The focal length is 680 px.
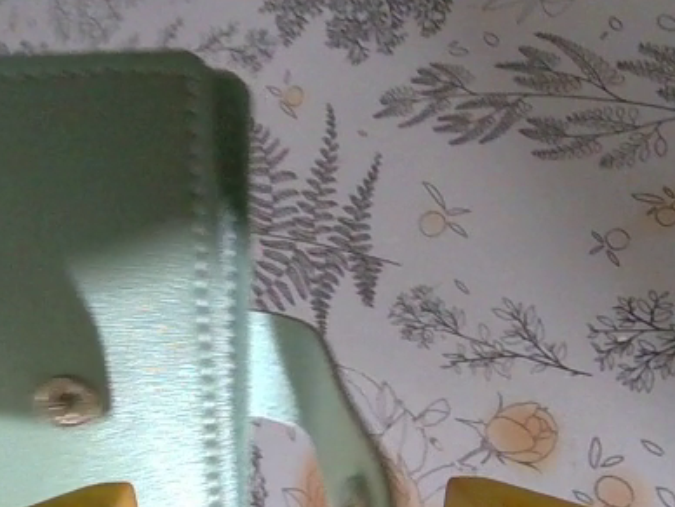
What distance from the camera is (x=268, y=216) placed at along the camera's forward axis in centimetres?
24.3

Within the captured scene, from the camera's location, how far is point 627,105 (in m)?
0.186

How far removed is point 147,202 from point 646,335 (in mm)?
135

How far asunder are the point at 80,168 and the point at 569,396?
142mm

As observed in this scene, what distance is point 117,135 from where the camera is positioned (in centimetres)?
9.2

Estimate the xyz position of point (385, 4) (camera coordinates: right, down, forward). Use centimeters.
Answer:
(1.6, -8.3, 23.0)

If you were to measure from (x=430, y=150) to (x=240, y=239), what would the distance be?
123 millimetres

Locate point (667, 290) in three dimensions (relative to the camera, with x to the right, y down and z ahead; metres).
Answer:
(0.082, 0.009, 0.175)

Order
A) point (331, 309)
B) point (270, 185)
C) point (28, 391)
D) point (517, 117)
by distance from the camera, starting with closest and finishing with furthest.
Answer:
point (28, 391), point (517, 117), point (331, 309), point (270, 185)

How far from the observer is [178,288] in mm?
100

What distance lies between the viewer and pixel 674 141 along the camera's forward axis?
0.179 meters

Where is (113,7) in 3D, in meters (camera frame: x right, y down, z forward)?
(-0.103, -0.113, 0.306)

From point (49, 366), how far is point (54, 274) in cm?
1.5

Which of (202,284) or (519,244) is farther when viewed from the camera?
(519,244)

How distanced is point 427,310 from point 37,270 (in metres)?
0.134

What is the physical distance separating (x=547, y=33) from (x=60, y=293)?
0.525 ft

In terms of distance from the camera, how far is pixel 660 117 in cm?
18.1

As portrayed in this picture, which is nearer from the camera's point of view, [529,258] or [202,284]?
[202,284]

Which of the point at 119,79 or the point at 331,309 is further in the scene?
the point at 331,309

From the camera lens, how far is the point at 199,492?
0.370ft

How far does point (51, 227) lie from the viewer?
0.305 feet

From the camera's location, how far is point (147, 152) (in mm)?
93

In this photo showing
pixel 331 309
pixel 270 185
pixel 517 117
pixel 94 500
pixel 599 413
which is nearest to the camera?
pixel 94 500
